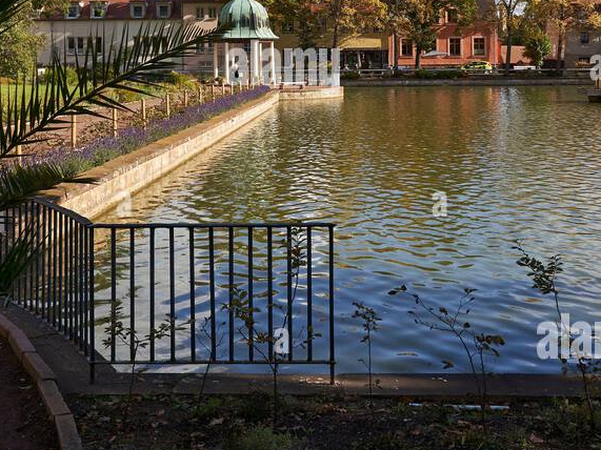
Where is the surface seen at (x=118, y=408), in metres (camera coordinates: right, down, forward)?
(-1.24, 1.22, 5.60)

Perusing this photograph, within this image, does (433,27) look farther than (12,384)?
Yes

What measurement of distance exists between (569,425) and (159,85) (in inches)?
128

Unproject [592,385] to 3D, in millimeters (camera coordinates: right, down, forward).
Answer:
(2002, 1080, 5760)

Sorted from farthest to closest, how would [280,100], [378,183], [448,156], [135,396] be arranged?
1. [280,100]
2. [448,156]
3. [378,183]
4. [135,396]

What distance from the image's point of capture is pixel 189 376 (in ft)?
20.2

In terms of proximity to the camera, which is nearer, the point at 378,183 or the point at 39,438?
the point at 39,438

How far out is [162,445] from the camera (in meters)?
5.05

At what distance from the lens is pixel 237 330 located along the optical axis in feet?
25.9

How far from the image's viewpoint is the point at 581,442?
16.6 feet

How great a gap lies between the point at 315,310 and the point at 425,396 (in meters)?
3.09

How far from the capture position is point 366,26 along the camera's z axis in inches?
2283

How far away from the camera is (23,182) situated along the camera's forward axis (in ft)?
13.5

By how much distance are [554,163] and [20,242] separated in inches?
672

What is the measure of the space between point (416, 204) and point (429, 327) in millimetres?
6339

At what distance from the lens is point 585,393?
5.54 m

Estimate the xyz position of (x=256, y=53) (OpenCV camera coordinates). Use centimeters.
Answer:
(-249, -965, 4393)

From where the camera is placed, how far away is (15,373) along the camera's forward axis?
21.0ft

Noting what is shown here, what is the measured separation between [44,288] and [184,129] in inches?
566

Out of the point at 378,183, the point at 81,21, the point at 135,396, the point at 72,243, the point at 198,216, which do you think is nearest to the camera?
the point at 135,396

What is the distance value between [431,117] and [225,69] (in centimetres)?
1796

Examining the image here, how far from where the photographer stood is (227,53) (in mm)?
46922

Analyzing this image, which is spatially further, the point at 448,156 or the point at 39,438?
the point at 448,156
